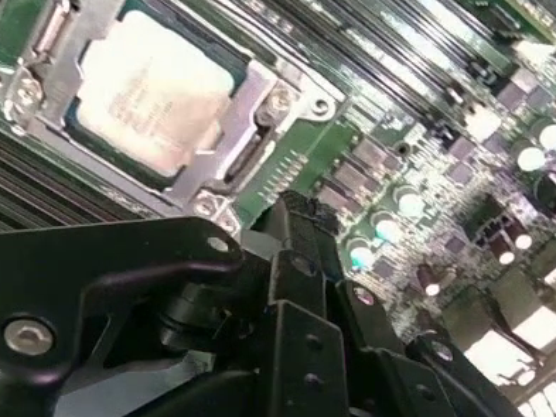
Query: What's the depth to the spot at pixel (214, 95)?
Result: Judging by eye, the spot at pixel (214, 95) is 182 mm from the camera.
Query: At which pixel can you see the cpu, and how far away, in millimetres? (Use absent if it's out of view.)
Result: (153, 94), 182 mm
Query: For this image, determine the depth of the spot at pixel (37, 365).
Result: The camera is separated from the spot at pixel (37, 365) by 64 mm.
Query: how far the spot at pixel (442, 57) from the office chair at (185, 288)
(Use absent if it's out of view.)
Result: absent
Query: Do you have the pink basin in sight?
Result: No
